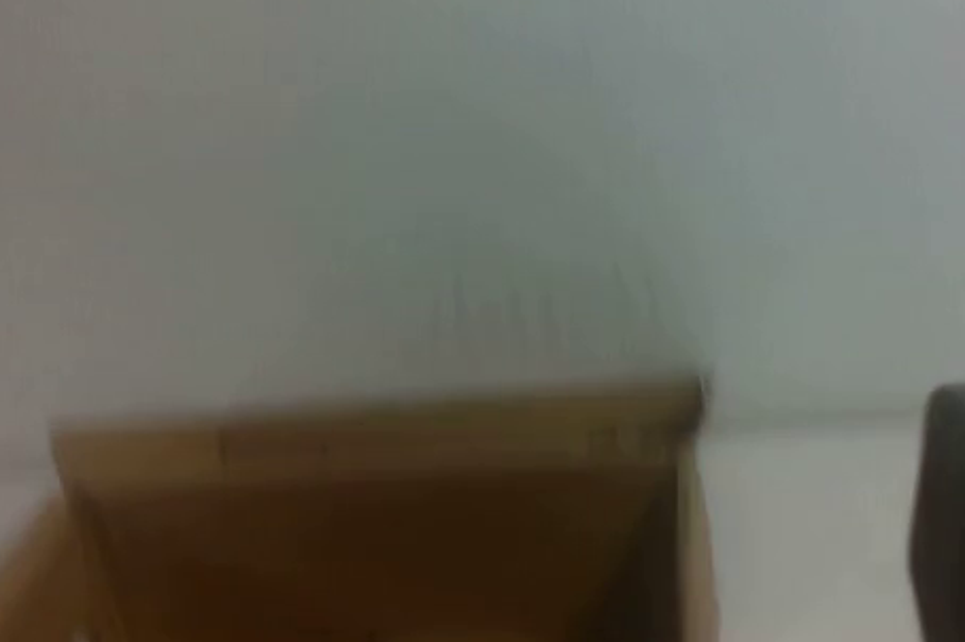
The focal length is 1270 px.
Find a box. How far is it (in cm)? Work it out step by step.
Location: (489, 562)
Edges: (9, 555), (708, 555)
Size in the image = 708 - 9 = 699 px
Actual size ≈ 33.2 cm
Depth = focal length × actual size / size in the image = 1270 × 33.2 / 699 = 60.3 cm
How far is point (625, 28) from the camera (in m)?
0.68
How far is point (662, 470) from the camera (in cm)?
61.2
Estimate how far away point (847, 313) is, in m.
0.77
